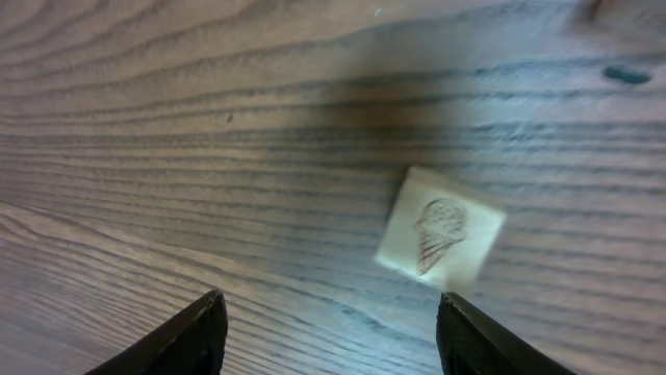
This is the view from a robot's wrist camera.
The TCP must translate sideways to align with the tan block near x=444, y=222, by 34 mm to the right.
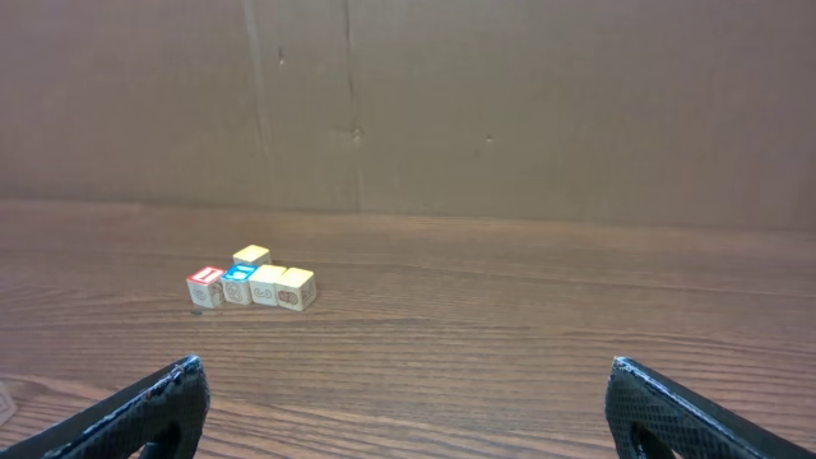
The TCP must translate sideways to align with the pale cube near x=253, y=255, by 175 mm to the left.
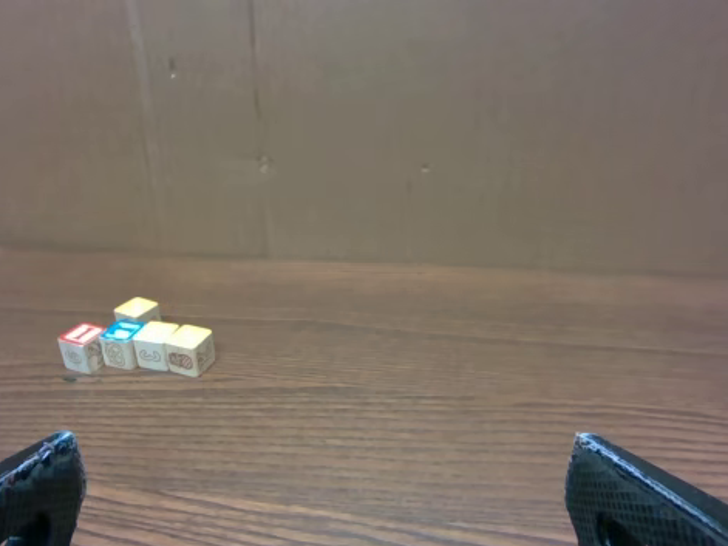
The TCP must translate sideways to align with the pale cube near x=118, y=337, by 176 mm to the left.
